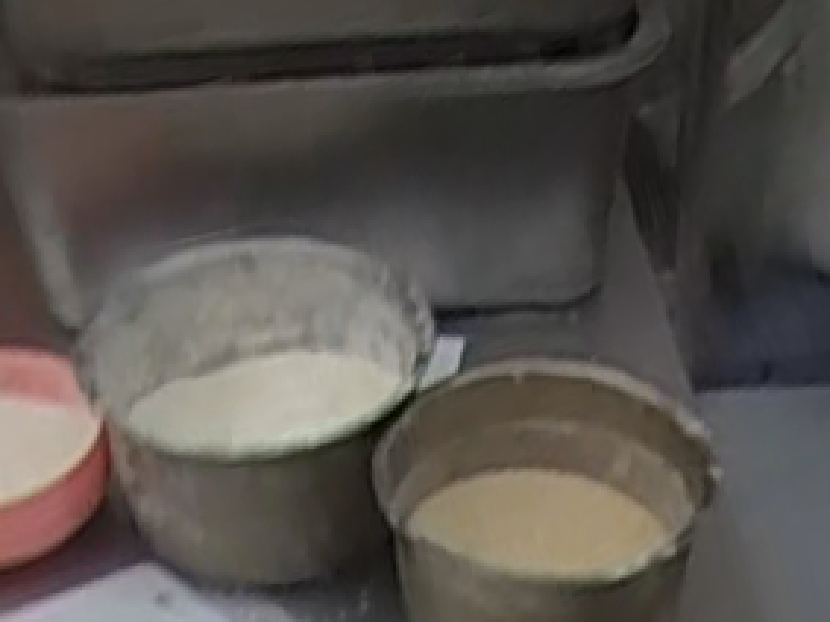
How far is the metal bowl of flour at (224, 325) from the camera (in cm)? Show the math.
Opposite edges: (75, 345), (433, 345)
Actual size ≈ 16.3 cm
Size in pixels = 433 − 75 = 358 px
Focal length ≈ 1680 px
Distance = focal length × actual size ÷ size in pixels = 1680 × 16.3 ÷ 358 = 76.5 cm
